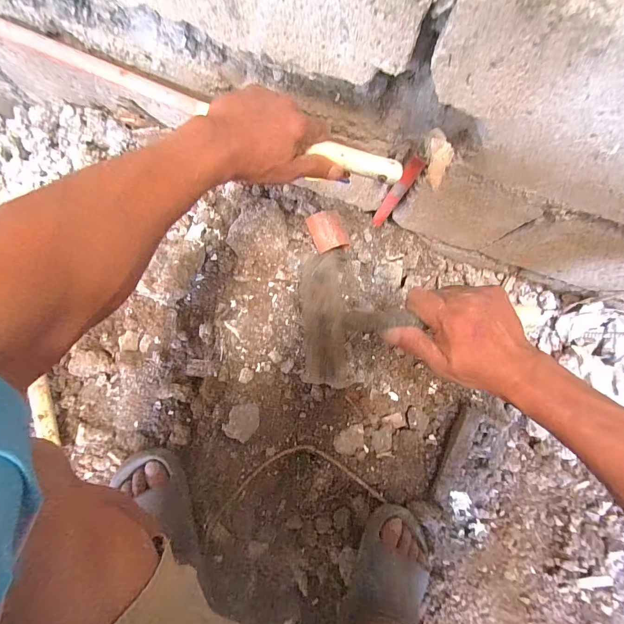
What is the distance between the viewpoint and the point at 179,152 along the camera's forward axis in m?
0.286

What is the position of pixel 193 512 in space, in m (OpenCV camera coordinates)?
(-0.188, 0.318, 0.555)

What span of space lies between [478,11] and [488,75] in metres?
0.058

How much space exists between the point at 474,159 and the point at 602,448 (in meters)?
0.319

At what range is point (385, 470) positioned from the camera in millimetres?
628

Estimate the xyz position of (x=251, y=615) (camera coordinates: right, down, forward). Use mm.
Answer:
(-94, 474, 547)

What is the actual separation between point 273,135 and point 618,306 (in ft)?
2.439

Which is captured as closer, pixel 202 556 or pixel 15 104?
pixel 202 556

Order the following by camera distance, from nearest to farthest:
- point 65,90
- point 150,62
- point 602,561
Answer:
point 150,62
point 65,90
point 602,561

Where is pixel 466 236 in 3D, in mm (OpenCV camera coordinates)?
(268, -132, 593)

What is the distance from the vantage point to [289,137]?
0.342 metres

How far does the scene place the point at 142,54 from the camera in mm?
408

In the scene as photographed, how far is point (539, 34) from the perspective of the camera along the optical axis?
259mm

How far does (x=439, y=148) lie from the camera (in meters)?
0.346

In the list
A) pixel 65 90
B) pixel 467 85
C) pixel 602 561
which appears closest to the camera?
pixel 467 85

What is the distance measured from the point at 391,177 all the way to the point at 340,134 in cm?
9.7

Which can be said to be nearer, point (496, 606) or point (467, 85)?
point (467, 85)

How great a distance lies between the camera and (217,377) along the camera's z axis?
22.26 inches

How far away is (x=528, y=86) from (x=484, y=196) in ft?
0.586

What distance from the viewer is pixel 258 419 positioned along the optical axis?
59.3 cm

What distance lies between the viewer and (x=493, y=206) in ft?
1.580

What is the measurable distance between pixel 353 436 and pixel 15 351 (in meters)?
0.542

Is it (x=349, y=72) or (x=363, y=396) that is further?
(x=363, y=396)
